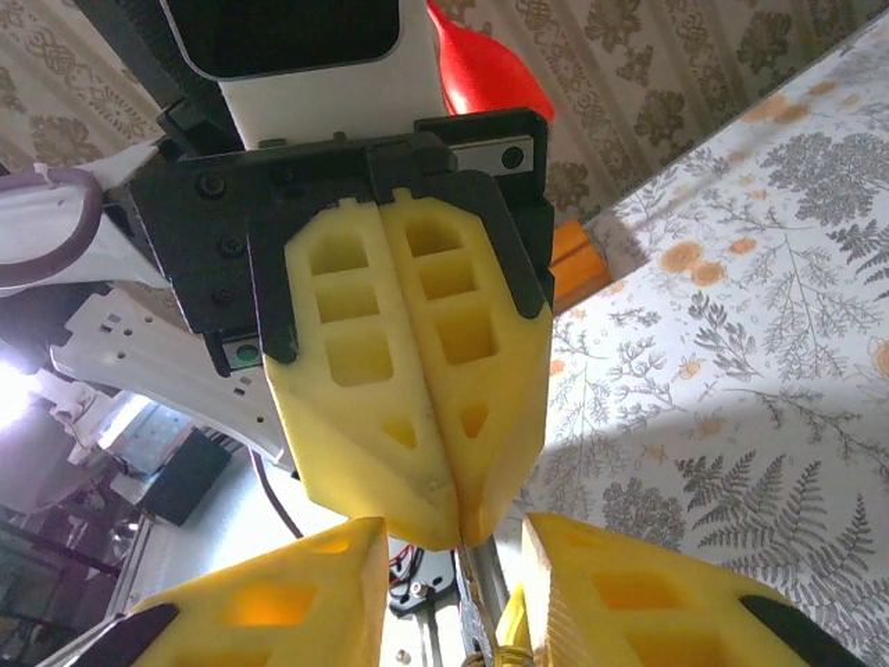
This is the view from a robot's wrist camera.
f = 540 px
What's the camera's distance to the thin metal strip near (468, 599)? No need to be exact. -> 93 mm
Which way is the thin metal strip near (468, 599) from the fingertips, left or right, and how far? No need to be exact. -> right: 2 mm
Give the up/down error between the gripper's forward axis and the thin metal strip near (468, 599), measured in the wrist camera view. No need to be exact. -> down: 9 mm
